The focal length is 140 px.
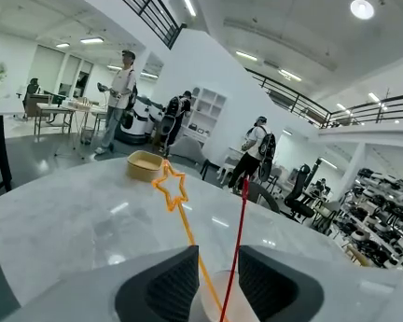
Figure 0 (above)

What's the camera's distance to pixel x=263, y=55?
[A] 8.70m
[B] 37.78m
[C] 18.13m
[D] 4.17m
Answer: D
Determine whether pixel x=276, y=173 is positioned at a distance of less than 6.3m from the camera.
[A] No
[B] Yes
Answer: B
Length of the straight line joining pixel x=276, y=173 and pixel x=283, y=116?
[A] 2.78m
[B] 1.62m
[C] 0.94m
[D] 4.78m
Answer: B
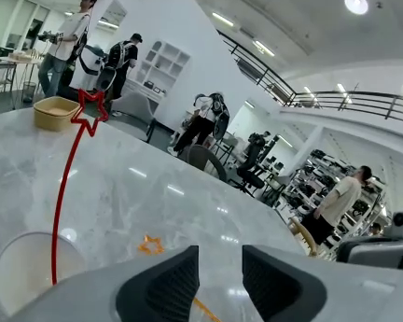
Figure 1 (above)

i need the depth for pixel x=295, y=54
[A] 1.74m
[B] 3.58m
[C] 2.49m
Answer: B
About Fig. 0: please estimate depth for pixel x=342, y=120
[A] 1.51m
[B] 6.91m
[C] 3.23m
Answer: C
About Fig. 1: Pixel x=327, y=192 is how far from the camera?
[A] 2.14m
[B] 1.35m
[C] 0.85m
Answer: A
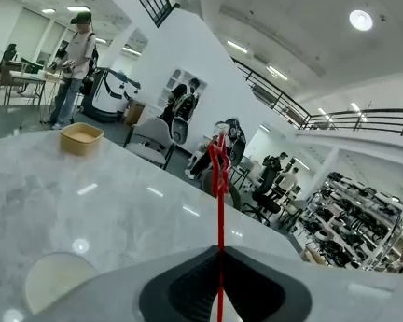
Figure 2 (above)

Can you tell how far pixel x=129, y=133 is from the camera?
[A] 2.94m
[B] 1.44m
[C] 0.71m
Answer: B
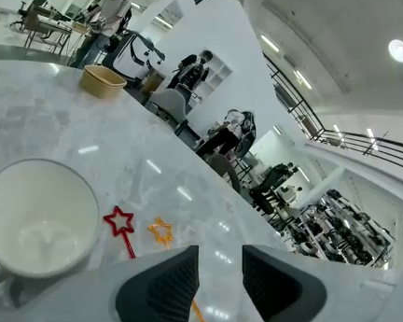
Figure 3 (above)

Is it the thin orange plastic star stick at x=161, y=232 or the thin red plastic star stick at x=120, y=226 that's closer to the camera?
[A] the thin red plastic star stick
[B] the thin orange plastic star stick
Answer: A
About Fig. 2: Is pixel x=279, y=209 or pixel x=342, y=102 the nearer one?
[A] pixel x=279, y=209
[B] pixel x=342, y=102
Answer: A
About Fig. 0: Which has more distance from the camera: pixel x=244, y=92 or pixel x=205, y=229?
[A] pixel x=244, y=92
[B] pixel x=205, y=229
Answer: A
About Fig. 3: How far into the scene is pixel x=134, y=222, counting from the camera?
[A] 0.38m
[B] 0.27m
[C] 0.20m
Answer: C
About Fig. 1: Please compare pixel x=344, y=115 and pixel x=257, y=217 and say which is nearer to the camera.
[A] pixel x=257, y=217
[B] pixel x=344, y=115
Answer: A
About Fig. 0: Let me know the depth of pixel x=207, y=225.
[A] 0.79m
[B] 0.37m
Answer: B
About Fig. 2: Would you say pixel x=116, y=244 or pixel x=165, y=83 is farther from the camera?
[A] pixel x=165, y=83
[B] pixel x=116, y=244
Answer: A
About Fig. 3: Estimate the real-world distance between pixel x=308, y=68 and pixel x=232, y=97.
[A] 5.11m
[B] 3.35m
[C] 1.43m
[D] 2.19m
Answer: B
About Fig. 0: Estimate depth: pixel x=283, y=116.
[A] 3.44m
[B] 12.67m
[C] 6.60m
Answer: A
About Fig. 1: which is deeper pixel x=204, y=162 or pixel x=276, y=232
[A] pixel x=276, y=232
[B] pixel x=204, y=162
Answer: B
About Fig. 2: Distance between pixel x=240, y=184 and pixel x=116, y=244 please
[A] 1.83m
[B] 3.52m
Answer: B
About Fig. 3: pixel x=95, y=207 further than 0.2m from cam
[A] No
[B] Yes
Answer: A
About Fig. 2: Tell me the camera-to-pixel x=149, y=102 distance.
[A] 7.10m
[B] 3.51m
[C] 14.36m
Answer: B
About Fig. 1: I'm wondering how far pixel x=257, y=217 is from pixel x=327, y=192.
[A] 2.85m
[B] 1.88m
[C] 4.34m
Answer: A
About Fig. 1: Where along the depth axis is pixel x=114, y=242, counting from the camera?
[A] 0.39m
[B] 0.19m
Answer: B
